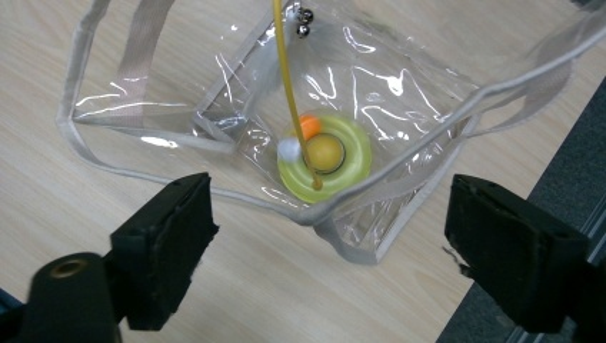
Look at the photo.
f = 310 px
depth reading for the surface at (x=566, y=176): 100.2 cm
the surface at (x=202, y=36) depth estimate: 33.2 cm
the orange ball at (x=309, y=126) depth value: 30.6 cm
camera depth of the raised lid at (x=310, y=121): Not in view
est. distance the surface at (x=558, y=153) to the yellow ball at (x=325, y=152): 107.8 cm
